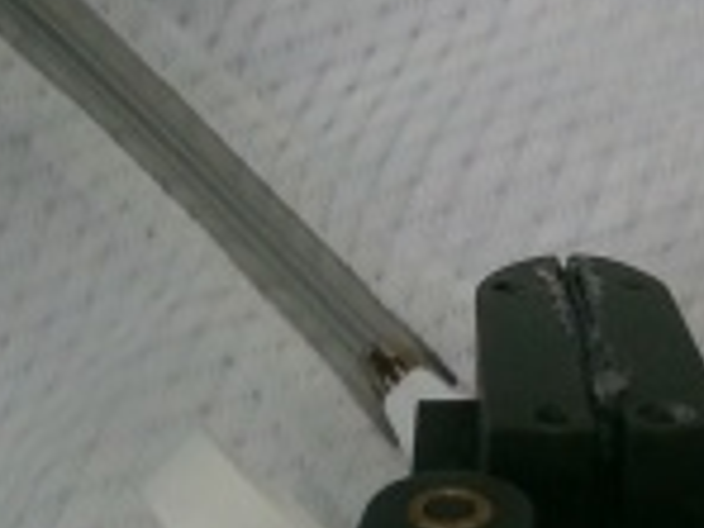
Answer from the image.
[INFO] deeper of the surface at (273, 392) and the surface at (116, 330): The surface at (116, 330)
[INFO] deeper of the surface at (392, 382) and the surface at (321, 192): The surface at (321, 192)
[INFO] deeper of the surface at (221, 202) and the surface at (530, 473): The surface at (221, 202)
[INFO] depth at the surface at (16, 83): 7.7 inches
